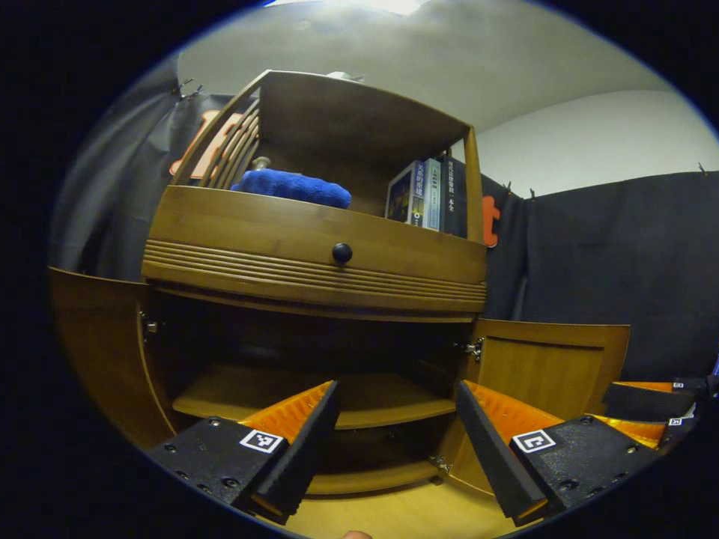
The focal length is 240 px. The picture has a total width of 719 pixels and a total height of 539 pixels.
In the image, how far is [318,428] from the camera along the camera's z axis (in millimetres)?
96

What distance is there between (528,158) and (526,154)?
55mm

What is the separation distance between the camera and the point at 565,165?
36.48 inches

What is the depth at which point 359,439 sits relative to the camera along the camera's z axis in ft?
1.794

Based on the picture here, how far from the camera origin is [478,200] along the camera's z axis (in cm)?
43.9

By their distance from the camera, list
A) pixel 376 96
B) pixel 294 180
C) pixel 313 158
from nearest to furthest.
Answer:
1. pixel 294 180
2. pixel 376 96
3. pixel 313 158

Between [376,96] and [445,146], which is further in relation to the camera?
[445,146]

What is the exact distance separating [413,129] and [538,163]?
4.076 feet

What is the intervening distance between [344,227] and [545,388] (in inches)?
14.77

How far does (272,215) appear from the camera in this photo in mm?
286

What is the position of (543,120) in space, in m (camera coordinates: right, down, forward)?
(1.360, -1.383, 1.104)

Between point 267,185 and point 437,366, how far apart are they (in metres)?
0.499

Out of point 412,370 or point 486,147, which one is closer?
point 412,370

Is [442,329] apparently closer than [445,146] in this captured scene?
Yes

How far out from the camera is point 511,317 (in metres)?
0.992

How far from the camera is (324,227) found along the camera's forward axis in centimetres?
30.7

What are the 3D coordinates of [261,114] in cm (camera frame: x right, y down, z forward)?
(-30.7, -49.5, 50.9)

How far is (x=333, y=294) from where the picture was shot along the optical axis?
293 millimetres

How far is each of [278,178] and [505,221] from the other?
112.2 cm

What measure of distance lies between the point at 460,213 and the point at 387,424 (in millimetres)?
518

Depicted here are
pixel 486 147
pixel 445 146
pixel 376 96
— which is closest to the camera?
pixel 376 96

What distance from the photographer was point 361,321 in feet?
2.080

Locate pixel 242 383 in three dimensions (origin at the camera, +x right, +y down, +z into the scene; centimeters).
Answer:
(-25.5, 26.0, 40.2)
